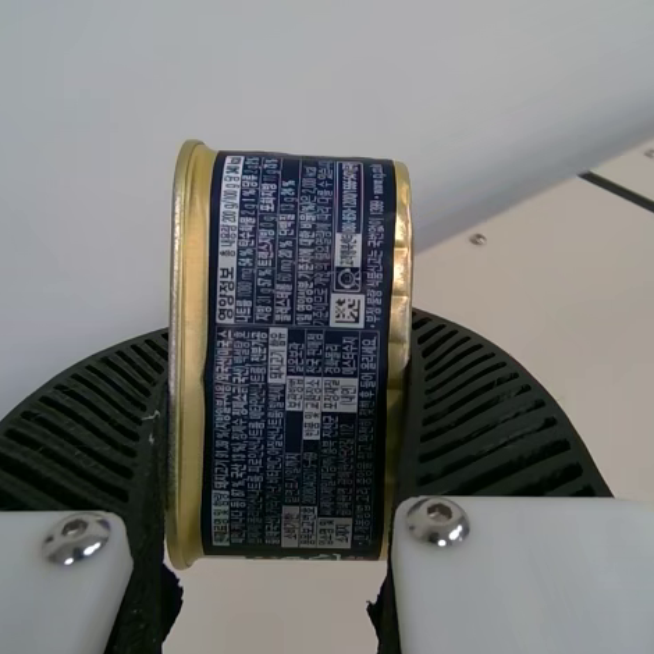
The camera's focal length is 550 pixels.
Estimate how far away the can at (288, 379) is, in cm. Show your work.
True size: about 8.1 cm
Edge pixels: (284, 557), (294, 156)
Size in the image = sqrt((294 - 284)^2 + (557 - 156)^2) = 401 px
Distance = focal length * true size / size in the image = 550 * 8.1 / 401 = 11.1 cm
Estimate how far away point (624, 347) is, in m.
0.419
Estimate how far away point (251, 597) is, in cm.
31.5
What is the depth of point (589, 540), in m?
0.066
